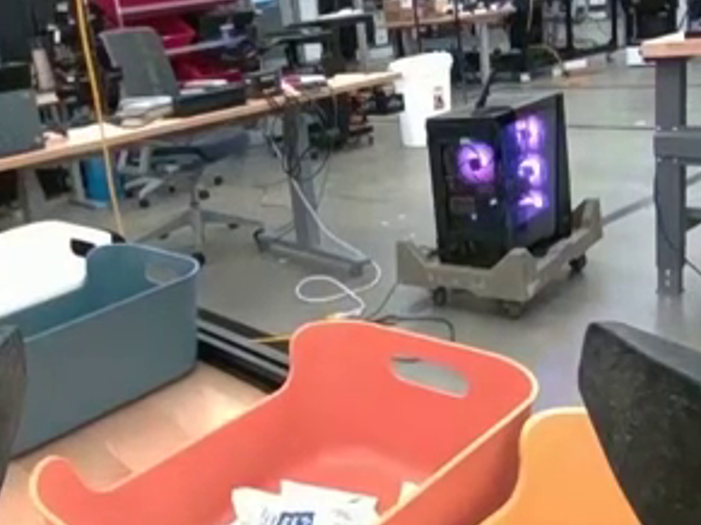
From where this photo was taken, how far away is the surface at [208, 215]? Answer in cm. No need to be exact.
359 centimetres or so.

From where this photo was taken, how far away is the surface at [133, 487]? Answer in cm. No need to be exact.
37 centimetres or so.

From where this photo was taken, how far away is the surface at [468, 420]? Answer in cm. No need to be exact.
40 centimetres or so.

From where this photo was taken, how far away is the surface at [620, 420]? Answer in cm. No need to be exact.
10 centimetres or so.

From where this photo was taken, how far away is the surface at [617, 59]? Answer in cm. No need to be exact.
510 centimetres or so.

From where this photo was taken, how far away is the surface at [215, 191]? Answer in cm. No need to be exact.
427 centimetres or so.

